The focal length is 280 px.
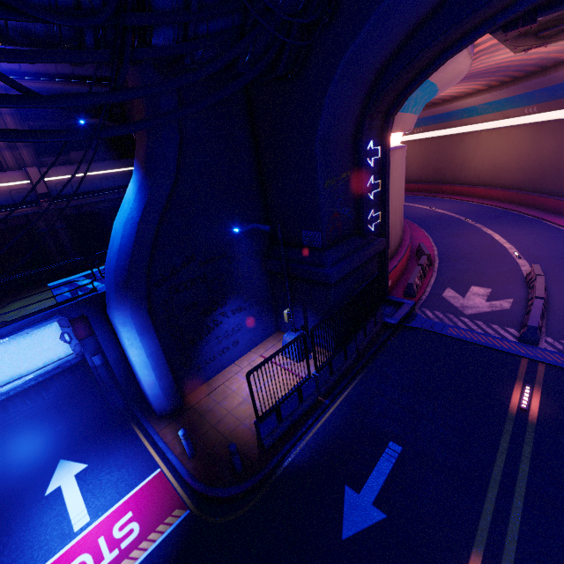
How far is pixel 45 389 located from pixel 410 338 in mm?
14277

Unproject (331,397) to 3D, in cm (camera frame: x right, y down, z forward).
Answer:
(177, 409, 1004)

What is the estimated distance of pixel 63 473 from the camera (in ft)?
29.5

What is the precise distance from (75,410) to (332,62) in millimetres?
14597

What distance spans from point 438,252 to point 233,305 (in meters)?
17.0

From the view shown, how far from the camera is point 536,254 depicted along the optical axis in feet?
61.3

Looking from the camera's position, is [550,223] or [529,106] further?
[529,106]

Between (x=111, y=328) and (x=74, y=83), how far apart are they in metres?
11.0

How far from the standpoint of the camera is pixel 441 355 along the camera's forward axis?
37.4ft

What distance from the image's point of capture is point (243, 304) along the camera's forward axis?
1234 cm

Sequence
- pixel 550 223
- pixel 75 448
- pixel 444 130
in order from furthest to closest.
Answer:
pixel 444 130
pixel 550 223
pixel 75 448

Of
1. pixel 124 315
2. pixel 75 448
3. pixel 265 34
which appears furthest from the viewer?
pixel 75 448

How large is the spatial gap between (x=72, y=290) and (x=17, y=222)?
628 cm

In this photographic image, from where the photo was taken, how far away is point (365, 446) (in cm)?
843

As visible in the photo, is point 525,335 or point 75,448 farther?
point 525,335

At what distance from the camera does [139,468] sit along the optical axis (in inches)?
346

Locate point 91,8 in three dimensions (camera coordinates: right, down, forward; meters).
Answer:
(-3.17, -4.54, 4.68)

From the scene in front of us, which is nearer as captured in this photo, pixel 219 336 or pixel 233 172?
pixel 233 172

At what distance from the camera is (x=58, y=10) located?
14.0ft

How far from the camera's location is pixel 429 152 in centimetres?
4156

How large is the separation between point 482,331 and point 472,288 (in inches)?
170

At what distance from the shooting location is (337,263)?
10.8 m

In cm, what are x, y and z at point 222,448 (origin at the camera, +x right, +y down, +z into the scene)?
(-186, 520, 882)
